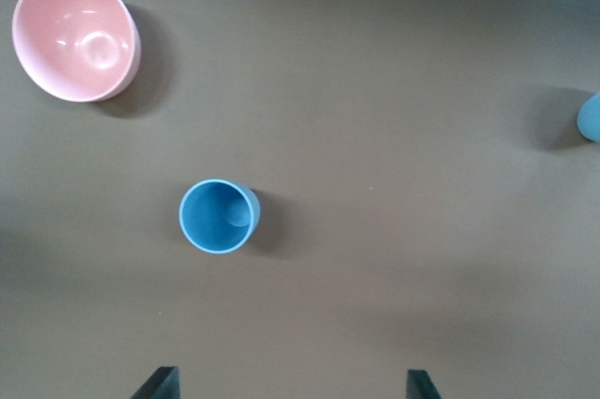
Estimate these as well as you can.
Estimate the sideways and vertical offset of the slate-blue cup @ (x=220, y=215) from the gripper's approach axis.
left by 0.117m, up by 0.049m

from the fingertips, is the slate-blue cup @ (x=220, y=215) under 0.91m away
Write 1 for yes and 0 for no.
1

